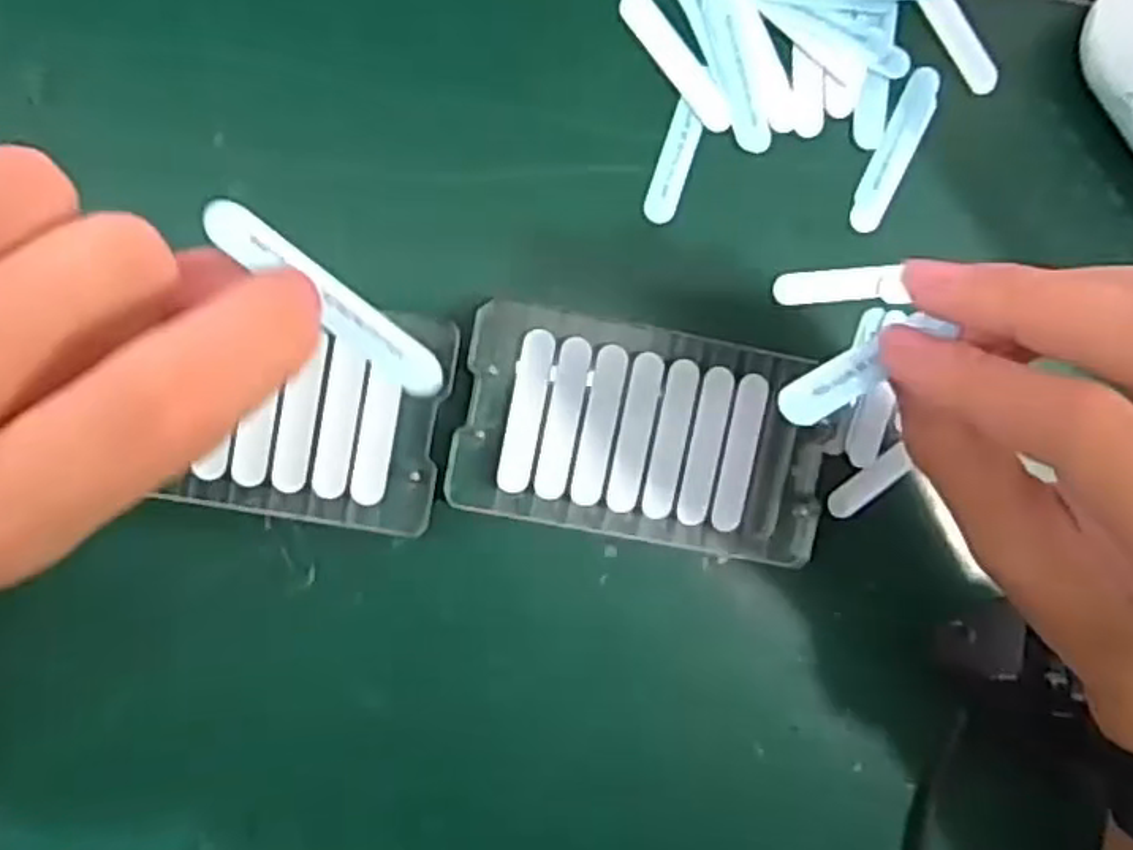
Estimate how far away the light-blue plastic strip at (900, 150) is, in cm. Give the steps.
Edges: (935, 69), (855, 232)
Actual span ≈ 6.0 cm
Span in the image = √((935 - 855)² + (232 - 69)²) = 182 px
Focal length ≈ 930 px
Distance from the camera = focal length · actual span / span in the image = 930 · 6.0 / 182 = 30.7 cm
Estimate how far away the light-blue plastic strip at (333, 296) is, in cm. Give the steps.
Edges: (204, 208), (442, 388)
Actual span ≈ 5.6 cm
Span in the image = √((442 - 204)² + (388 - 208)²) = 298 px
Distance from the camera = focal length · actual span / span in the image = 930 · 5.6 / 298 = 17.5 cm
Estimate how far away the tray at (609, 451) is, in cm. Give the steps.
Edges: (450, 441), (822, 511)
Actual span ≈ 12.3 cm
Span in the image = √((822 - 450)² + (511 - 441)²) = 379 px
Distance from the camera = focal length · actual span / span in the image = 930 · 12.3 / 379 = 30.2 cm
